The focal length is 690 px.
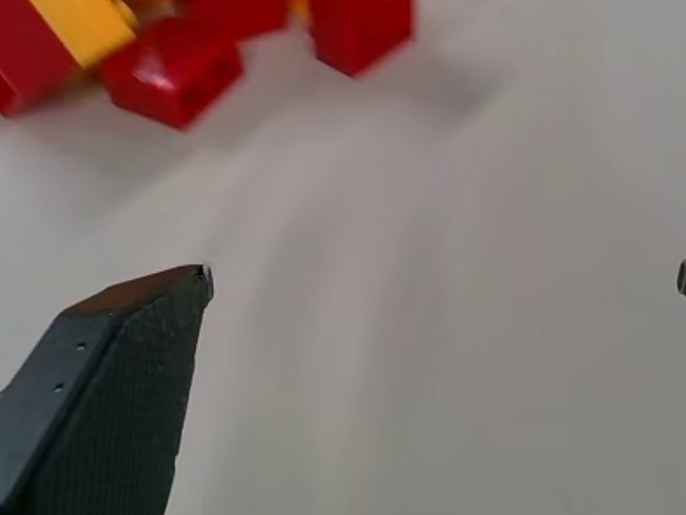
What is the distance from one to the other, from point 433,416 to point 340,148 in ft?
0.287

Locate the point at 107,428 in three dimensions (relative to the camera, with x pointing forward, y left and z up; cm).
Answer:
(7.1, 2.3, -1.7)

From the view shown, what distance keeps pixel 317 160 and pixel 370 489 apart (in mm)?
96

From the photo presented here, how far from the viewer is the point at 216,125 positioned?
0.687ft

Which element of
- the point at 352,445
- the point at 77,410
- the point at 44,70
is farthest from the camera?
the point at 44,70

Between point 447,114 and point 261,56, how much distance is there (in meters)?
0.065

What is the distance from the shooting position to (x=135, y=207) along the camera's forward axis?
192 millimetres

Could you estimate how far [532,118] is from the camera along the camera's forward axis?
203 millimetres

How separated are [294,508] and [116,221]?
94mm

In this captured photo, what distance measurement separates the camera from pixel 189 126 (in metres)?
0.208

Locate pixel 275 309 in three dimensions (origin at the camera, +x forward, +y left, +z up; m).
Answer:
(0.167, 0.016, -0.012)

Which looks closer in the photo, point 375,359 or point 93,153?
point 375,359

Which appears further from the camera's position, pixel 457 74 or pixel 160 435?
pixel 457 74

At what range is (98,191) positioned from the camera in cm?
19.7

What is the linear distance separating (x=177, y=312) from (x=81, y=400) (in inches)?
1.01

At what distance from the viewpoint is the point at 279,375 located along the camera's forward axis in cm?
15.6

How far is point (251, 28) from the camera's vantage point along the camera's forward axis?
0.736 ft

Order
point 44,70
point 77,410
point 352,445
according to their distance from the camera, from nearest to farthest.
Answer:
point 77,410
point 352,445
point 44,70

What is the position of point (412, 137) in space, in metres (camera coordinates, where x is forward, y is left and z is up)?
(0.203, -0.020, 0.035)

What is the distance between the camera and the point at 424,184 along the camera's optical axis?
0.190m

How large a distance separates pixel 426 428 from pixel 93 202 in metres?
0.110

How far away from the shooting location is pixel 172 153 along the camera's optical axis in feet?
0.667

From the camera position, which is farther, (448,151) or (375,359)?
(448,151)
